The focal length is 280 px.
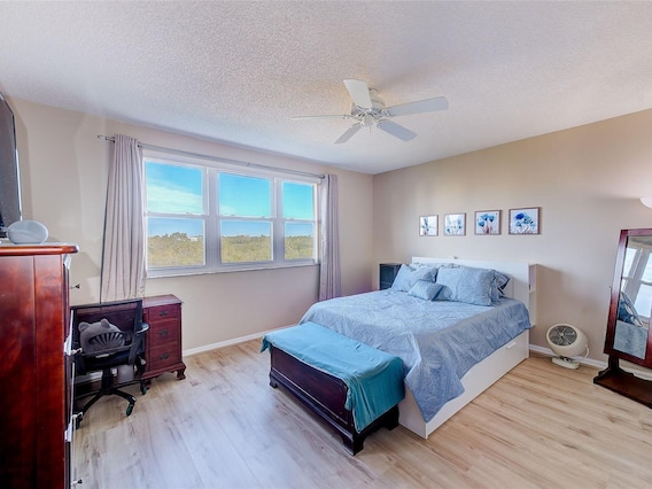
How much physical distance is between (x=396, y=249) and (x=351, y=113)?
307 centimetres

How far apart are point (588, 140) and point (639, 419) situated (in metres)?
2.63

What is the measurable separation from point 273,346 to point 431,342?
1.40 meters

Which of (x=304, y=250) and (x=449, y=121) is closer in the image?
(x=449, y=121)

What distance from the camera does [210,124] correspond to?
3071 millimetres

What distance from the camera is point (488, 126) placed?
117 inches

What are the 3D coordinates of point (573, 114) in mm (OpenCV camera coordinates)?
(2429, -1275, 2643)

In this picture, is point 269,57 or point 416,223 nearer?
point 269,57

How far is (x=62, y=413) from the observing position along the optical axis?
1.00 meters

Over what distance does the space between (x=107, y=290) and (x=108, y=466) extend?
64.6 inches

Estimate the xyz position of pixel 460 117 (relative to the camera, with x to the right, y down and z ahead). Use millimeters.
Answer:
(1357, -1267, 2752)

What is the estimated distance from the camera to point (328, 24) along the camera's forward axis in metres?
1.60

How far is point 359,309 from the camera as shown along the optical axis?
9.44ft

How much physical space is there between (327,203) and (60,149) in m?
3.09

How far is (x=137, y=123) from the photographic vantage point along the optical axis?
3.08 metres

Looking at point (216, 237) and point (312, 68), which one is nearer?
point (312, 68)

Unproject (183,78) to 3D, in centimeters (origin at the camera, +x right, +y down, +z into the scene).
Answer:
(-108, -126, 220)

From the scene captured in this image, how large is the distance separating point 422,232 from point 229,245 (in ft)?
9.72

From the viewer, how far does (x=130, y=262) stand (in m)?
3.02

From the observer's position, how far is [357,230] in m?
5.13

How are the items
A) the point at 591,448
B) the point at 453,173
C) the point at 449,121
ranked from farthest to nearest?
the point at 453,173
the point at 449,121
the point at 591,448

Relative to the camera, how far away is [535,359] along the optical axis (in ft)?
10.2

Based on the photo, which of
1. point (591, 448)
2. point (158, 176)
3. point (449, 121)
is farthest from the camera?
point (158, 176)
